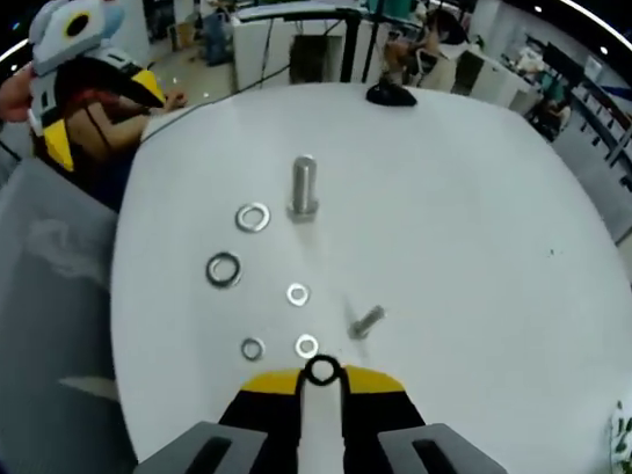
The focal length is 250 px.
**If the small bolt seen at x=360, y=328 and the small washer seen at x=249, y=227 were both pushed leftward across the camera's view, which of the small washer seen at x=249, y=227 or the small bolt seen at x=360, y=328 would be in the lead? Return JSON.**
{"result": "the small washer"}

**If the small washer seen at x=249, y=227 is struck on the side facing toward the small bolt seen at x=360, y=328, which way does it get knocked from the camera's view, left or right? Return JSON.**
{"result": "left"}

